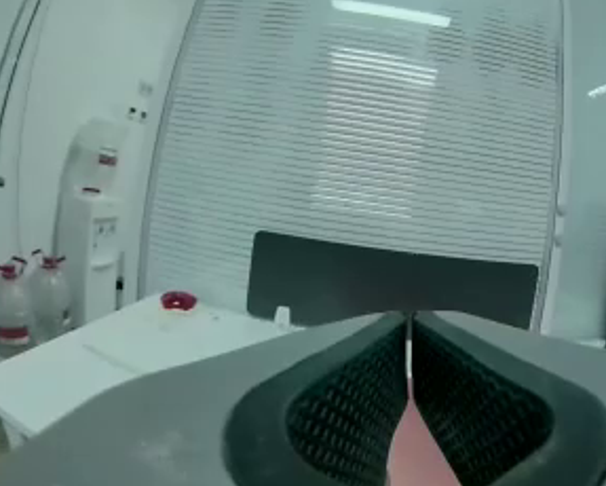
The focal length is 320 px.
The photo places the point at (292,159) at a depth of 34.5 inches.
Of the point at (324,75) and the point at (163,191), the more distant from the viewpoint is the point at (163,191).
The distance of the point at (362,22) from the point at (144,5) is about 76.4 inches.
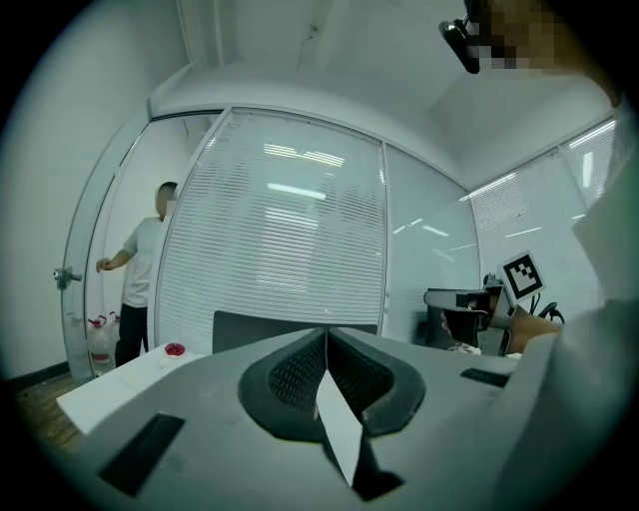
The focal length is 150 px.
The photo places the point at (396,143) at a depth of 42.1 inches.
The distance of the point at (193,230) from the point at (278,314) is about 23.7 inches.
